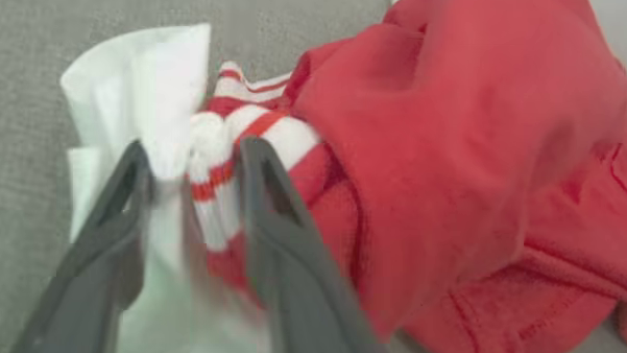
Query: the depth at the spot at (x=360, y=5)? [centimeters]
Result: 32.5 cm
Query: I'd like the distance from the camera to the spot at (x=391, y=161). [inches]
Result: 4.7 in
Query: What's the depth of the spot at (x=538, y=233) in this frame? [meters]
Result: 0.224 m
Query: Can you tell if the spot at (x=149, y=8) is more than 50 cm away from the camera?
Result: no
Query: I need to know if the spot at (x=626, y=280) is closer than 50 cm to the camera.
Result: yes
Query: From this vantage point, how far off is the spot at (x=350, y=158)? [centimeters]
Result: 11.7 cm
